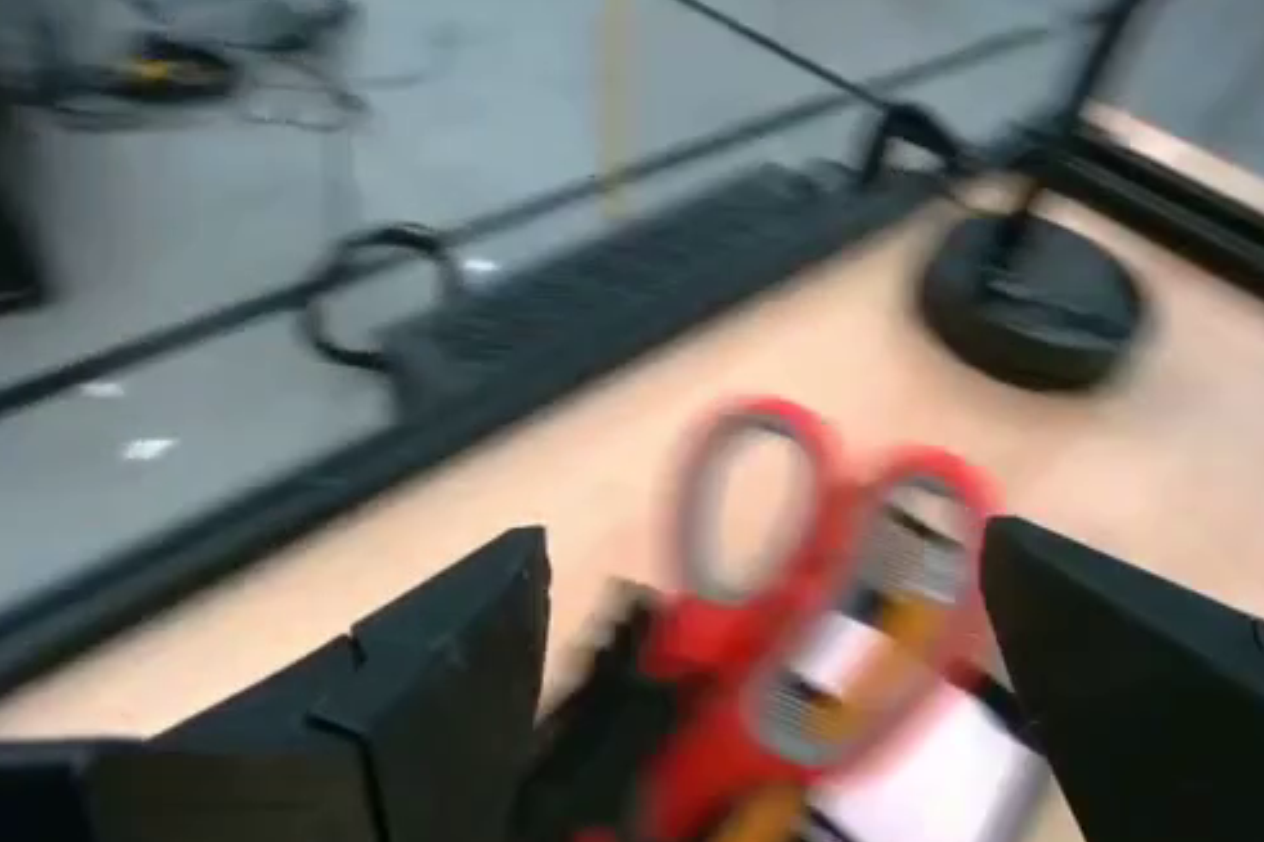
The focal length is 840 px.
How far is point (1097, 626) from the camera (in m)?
0.080
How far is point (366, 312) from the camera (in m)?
1.668
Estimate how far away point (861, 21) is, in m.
3.160
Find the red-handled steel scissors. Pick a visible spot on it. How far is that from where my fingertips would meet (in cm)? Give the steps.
Where the fingertips would meet: at (761, 548), depth: about 11.0 cm
Red-handled steel scissors: at (765, 737), depth: about 16.6 cm
Forward = object depth - fingertip depth = 16.6 - 11.0 = 5.6 cm
Right of the fingertips: about 0.6 cm
Down from the fingertips: about 4.8 cm
Straight-line distance = sqrt(forward^2 + right^2 + down^2) = sqrt(5.6^2 + 0.6^2 + 4.8^2) = 7.4 cm
